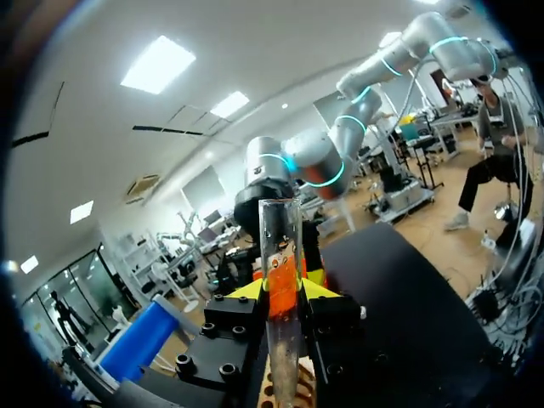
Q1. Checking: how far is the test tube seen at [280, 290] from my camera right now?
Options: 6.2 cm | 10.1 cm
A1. 10.1 cm

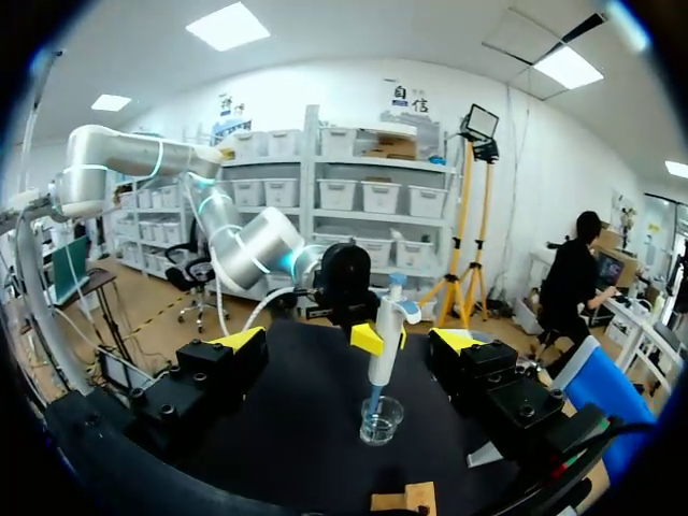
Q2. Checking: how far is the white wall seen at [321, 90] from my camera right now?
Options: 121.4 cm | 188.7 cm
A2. 188.7 cm

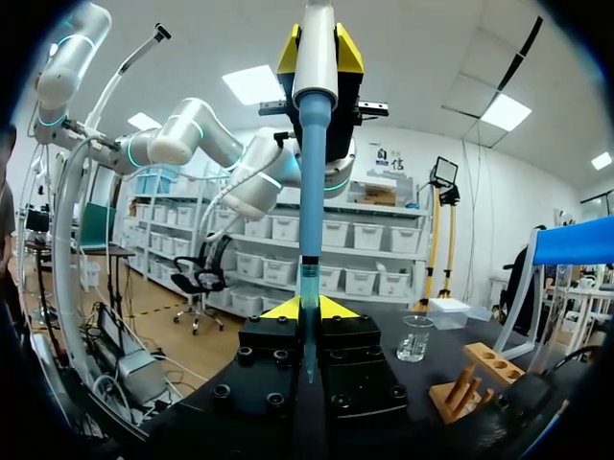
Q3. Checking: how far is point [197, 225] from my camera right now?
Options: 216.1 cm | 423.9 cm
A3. 216.1 cm

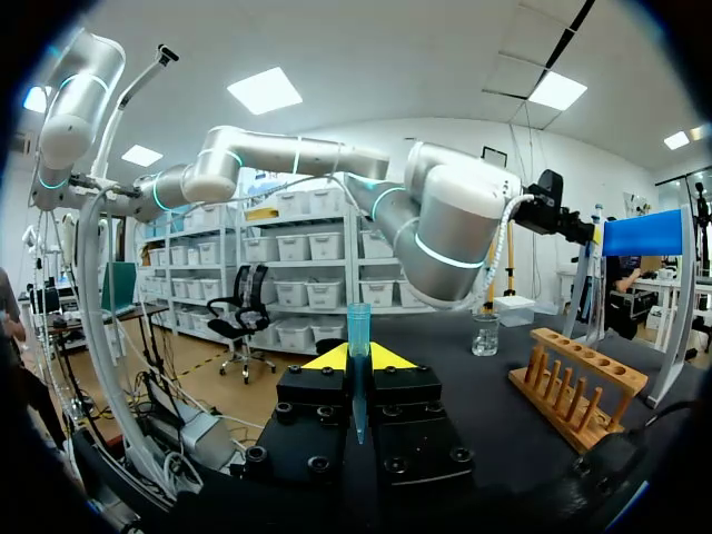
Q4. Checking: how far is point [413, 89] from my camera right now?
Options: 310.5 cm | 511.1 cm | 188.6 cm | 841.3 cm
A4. 188.6 cm

